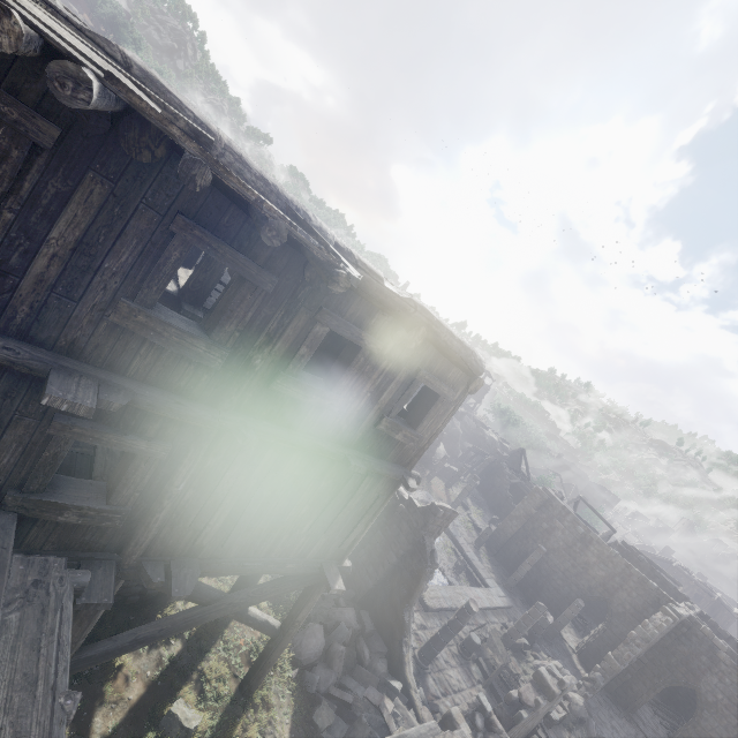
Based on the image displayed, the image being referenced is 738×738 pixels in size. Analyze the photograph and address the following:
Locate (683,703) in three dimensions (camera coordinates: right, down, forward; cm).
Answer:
(2281, 2431, 2678)

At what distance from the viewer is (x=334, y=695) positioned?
1060cm

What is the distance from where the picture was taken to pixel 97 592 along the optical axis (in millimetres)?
5035

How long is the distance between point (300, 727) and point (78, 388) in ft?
35.2

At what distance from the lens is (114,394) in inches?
167

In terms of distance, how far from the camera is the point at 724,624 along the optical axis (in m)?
43.8

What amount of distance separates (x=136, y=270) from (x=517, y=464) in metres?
58.1

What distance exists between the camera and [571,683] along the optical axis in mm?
12680

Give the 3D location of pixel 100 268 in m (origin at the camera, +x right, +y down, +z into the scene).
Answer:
(-2.81, -1.06, 3.87)

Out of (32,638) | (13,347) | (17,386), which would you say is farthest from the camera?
(17,386)

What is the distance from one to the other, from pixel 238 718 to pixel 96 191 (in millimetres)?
11158

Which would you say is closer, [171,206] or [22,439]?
[171,206]

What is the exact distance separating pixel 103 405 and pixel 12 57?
10.2 feet

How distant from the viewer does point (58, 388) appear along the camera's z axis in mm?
3713

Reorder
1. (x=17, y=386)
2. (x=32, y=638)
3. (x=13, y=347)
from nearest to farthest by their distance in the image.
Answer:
(x=32, y=638) → (x=13, y=347) → (x=17, y=386)

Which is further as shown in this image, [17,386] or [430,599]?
[430,599]

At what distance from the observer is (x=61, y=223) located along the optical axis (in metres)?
3.57

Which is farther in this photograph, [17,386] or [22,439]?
[22,439]

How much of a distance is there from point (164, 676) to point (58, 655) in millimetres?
6826

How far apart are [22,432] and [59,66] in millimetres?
3863

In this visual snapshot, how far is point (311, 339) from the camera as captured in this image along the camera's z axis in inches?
215

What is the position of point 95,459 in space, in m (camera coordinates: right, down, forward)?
(-4.91, 1.62, 6.62)

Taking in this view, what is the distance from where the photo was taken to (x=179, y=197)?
3941 millimetres
